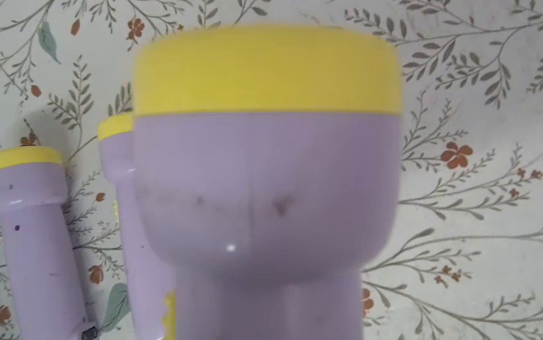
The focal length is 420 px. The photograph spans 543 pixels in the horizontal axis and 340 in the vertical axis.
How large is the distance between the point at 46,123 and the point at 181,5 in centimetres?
12.2

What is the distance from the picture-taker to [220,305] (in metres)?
0.068

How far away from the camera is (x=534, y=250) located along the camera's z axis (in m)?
0.207

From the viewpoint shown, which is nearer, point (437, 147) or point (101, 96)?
point (437, 147)

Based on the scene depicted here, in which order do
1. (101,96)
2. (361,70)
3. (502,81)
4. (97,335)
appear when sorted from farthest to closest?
(101,96), (97,335), (502,81), (361,70)

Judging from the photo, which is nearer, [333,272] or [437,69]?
[333,272]

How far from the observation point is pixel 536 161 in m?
0.213

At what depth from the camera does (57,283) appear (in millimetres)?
242

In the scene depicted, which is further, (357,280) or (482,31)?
(482,31)

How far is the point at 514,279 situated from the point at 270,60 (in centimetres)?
20.1

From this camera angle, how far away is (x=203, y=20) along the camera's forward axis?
0.890 feet

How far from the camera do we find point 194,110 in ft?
0.210

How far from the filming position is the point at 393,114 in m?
0.071

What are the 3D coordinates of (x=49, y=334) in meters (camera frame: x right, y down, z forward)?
(-0.128, 0.089, 0.233)

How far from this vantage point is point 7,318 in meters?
0.281

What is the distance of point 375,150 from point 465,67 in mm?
189

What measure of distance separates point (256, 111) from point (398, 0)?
8.27 inches

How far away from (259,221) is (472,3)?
22.1cm

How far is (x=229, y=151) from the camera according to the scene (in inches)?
2.47

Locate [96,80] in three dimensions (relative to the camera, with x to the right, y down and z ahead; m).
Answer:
(-0.119, -0.056, 0.286)

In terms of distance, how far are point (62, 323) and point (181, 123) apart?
222 mm

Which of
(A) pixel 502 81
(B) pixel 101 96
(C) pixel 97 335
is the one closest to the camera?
(A) pixel 502 81

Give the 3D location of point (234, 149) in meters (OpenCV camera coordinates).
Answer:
(-0.006, -0.003, 0.063)
